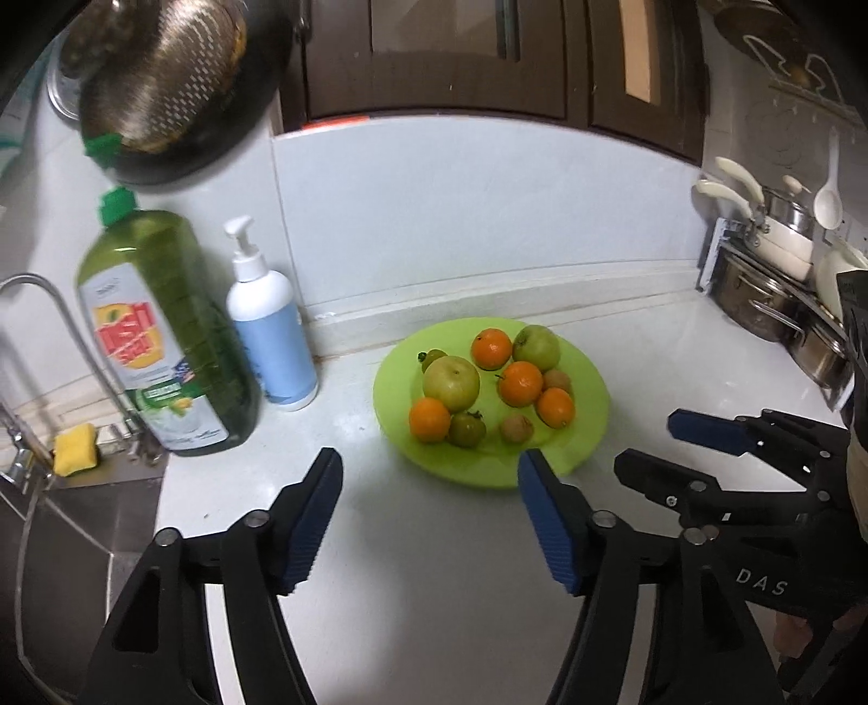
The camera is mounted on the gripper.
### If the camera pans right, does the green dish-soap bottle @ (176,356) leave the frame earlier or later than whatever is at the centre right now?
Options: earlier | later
earlier

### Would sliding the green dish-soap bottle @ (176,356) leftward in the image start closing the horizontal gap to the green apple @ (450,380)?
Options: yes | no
no

